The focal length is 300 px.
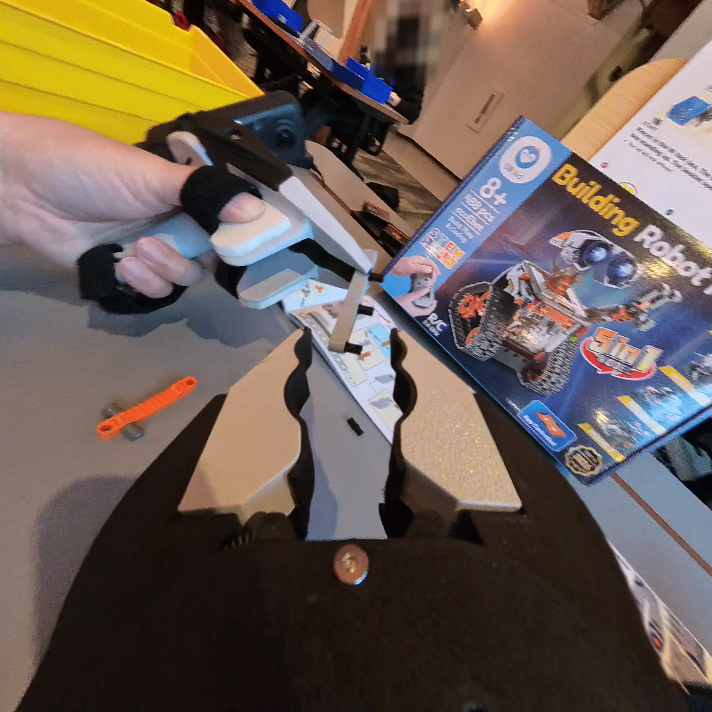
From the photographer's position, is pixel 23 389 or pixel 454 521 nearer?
pixel 454 521

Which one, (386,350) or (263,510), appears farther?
(386,350)

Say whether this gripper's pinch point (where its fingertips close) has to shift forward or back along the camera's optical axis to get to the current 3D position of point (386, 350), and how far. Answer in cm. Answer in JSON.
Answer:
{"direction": "forward", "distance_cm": 17.0}

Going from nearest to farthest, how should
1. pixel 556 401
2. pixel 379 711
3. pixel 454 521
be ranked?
pixel 379 711
pixel 454 521
pixel 556 401

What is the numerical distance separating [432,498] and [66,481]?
0.176 meters

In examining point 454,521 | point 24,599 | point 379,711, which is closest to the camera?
point 379,711

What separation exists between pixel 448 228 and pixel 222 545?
1.171 ft

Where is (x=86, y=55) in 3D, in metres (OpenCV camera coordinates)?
(-0.212, -0.237, 0.236)

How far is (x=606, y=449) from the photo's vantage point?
29.5 cm

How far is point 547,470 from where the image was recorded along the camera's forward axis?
0.229 feet

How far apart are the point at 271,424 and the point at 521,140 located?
38.3 centimetres

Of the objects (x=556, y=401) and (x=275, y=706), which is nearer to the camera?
(x=275, y=706)

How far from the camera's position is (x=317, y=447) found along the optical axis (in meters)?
0.217

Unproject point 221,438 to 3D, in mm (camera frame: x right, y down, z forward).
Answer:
(-35, 22, 78)

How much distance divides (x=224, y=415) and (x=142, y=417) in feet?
0.400

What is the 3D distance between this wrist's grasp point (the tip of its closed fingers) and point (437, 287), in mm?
223

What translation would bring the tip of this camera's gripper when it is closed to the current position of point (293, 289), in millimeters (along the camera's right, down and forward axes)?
(-37, -28, 32)

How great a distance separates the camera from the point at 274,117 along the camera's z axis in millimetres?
219

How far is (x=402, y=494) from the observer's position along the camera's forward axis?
7.9 centimetres

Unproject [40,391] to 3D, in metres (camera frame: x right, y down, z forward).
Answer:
(-0.169, 0.019, 0.160)

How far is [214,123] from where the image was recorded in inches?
6.32

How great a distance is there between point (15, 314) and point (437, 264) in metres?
0.348

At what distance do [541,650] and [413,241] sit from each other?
361mm

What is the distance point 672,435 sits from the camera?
0.909ft

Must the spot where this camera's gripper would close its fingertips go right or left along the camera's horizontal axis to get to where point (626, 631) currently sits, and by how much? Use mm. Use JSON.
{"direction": "right", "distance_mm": 43}

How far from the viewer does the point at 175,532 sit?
5.8 cm

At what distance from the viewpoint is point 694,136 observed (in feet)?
1.021
